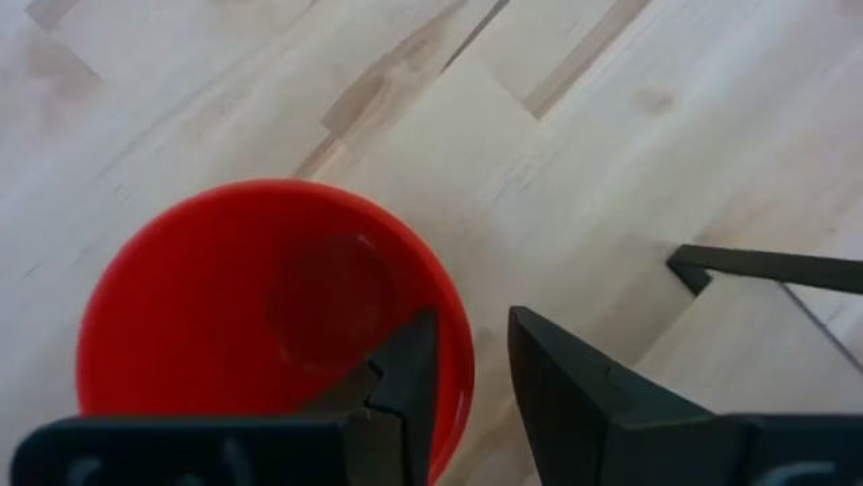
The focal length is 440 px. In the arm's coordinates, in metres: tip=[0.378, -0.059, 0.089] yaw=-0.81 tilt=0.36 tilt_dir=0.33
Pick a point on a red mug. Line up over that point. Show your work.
Red mug: at (267, 281)
Going straight down, the gripper lands at: (429, 286)
Error right in the image: about -0.062 m
Error up in the image: about 0.006 m
Image right, in the arm's axes = (cos(yaw), sin(yaw)) = (cos(-0.81), sin(-0.81)) = (0.689, -0.724)
Image up, in the arm's axes = (-sin(yaw), cos(yaw)) = (0.724, 0.689)
Move = error right * image right + error up * image up = -0.062 * (0.689, -0.724) + 0.006 * (0.724, 0.689) = (-0.038, 0.049) m
Goal = tip + move = (0.378, -0.059) + (-0.038, 0.049) = (0.340, -0.010) m
Length of the move = sqrt((-0.038)^2 + 0.049^2) = 0.062 m
Lined up to begin with (within 0.02 m)? 0.062 >= 0.02, so no
